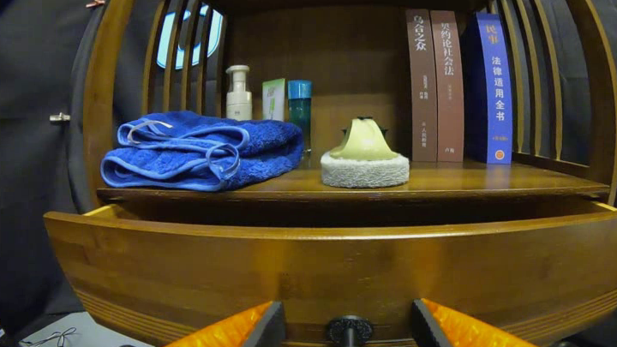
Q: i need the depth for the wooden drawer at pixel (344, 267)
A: Maybe 13.0 centimeters.
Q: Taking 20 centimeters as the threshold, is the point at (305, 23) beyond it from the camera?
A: Yes.
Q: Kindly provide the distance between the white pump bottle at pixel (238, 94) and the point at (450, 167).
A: About 34.9 centimeters, straight-line.
